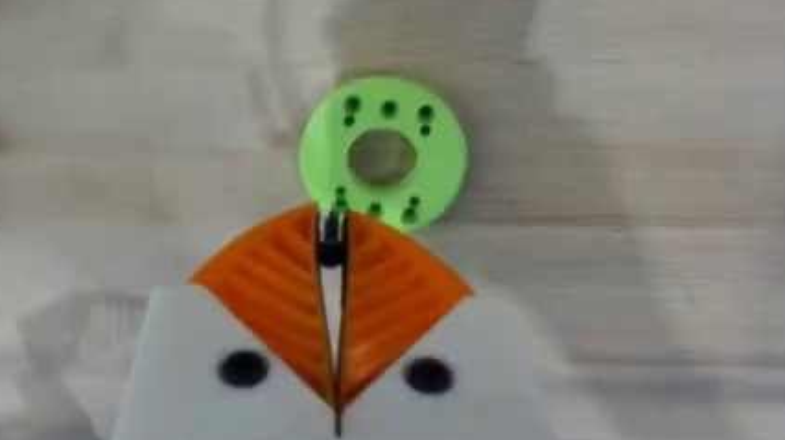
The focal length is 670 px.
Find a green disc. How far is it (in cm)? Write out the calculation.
Position in the image: (382, 151)
Endpoints: (306, 129), (464, 170)
Apparent span = √((464 - 306)² + (170 - 129)²) = 163 px
Physical span ≈ 8.7 cm
Depth = focal length · physical span / apparent span = 670 · 8.7 / 163 = 35.8 cm
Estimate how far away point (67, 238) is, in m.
0.415
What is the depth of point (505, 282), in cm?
39.6
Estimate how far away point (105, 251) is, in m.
0.415
